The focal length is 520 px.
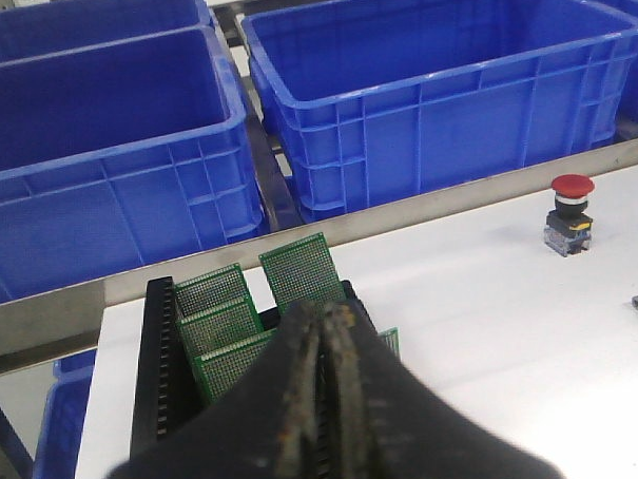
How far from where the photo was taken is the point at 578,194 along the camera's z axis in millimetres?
502

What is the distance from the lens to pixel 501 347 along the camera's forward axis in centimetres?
44.9

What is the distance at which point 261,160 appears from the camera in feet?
2.361

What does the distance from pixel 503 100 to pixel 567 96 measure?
0.084 metres

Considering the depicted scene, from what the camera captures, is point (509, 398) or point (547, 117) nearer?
point (509, 398)

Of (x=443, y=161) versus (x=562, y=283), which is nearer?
(x=562, y=283)

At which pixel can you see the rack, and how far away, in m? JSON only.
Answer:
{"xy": [158, 357], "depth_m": 0.362}

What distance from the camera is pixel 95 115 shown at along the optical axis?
0.770m

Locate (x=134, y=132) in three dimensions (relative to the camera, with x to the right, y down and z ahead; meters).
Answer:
(-0.286, -0.166, 0.798)

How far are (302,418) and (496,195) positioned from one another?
0.613 meters

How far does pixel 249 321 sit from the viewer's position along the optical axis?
41.1 cm

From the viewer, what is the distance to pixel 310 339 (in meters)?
0.108

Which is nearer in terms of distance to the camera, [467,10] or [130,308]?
[130,308]

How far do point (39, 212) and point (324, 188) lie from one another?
291 mm

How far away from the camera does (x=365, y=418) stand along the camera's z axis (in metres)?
0.076

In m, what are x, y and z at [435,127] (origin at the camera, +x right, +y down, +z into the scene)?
(0.130, -0.126, 0.574)

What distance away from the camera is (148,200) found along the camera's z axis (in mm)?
531

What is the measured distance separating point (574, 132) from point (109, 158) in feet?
1.755
